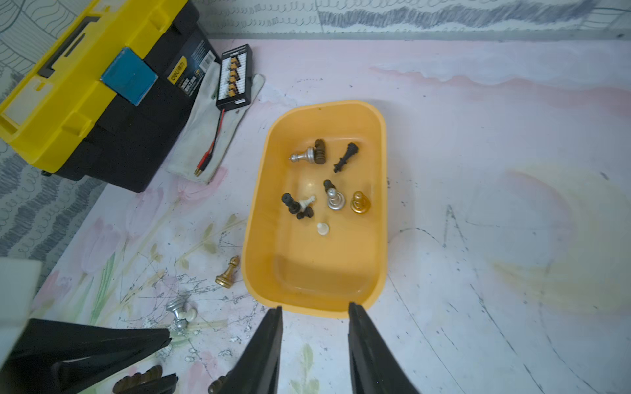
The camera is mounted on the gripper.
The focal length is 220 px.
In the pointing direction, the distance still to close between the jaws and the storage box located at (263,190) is 204 millimetres.
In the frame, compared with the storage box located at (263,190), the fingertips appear lower.
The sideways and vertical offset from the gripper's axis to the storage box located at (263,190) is 67 millimetres left and 43 millimetres down.
